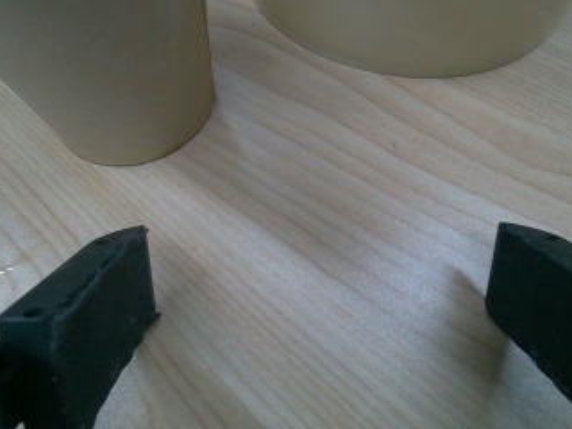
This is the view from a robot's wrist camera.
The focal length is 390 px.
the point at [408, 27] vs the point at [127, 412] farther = point at [408, 27]
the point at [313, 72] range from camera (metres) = 0.14
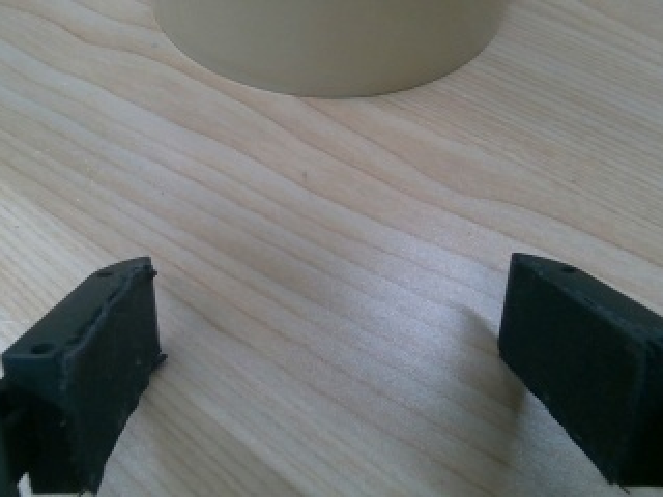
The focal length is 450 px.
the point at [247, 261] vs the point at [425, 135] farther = point at [425, 135]
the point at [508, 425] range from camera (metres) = 0.10
